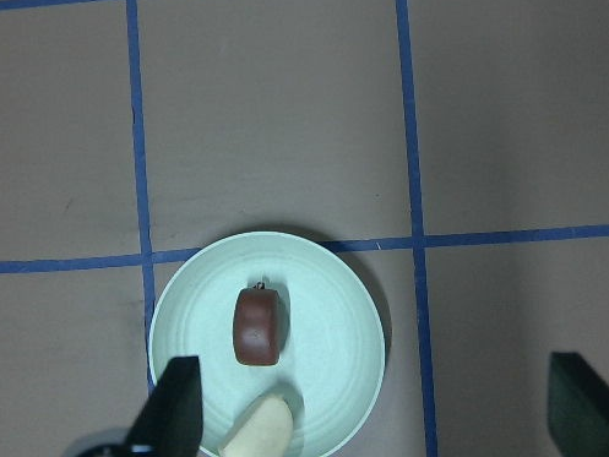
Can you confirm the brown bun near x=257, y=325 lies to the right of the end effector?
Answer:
nope
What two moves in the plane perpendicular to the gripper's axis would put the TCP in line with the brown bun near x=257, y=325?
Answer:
left: 69 millimeters / down: 105 millimeters
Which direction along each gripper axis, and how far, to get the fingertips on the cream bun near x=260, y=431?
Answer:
left: 67 millimeters / down: 190 millimeters / forward: 282 millimeters
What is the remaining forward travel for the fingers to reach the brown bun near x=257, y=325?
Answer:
293 millimeters
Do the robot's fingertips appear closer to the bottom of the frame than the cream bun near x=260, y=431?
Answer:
nope
